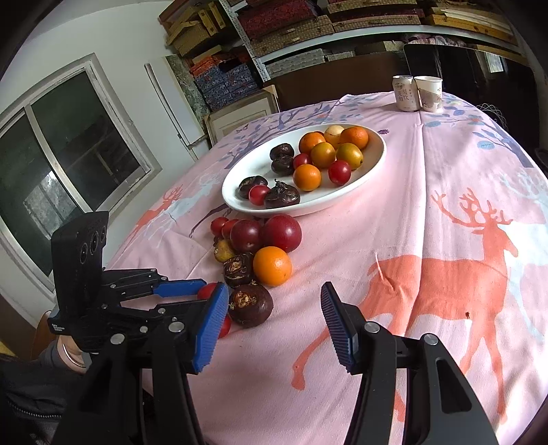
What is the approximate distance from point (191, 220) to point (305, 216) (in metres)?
0.222

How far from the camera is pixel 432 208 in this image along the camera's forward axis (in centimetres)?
17.7

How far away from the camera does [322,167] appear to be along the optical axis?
29.4 centimetres

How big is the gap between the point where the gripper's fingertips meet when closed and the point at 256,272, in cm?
6.2

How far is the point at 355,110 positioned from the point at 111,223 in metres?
1.345

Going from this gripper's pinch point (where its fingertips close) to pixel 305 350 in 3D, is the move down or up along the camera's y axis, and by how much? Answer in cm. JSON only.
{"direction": "down", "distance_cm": 5.0}

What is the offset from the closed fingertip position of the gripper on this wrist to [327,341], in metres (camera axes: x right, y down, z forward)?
(0.037, 0.042, 0.008)

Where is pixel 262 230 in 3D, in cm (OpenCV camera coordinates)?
(-1.4, -0.4, 21.9)

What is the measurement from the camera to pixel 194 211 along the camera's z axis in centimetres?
39.4

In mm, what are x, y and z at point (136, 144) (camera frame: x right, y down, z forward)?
(-996, -637, 1170)

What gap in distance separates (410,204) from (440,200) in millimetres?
40

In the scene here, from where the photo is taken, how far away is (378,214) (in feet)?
0.678

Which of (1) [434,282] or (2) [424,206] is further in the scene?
(2) [424,206]

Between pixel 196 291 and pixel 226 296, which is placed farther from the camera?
pixel 196 291

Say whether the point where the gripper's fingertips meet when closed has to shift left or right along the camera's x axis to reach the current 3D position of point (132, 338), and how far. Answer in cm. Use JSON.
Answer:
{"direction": "left", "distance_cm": 6.1}

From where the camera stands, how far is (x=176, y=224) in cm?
38.6

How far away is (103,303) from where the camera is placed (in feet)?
0.459

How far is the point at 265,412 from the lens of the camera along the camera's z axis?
106mm

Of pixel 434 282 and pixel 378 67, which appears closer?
pixel 434 282

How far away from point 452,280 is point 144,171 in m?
1.678

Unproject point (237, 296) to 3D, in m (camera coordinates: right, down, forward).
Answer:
(-0.033, 0.055, 0.176)

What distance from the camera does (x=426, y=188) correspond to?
0.198 metres

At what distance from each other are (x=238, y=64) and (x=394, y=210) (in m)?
1.713

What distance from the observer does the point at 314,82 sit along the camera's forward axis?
40.96 inches

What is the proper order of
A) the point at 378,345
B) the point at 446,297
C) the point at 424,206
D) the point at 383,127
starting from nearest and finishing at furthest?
1. the point at 378,345
2. the point at 446,297
3. the point at 424,206
4. the point at 383,127

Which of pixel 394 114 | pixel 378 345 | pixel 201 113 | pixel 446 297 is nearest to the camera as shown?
pixel 378 345

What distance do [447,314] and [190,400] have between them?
0.162 meters
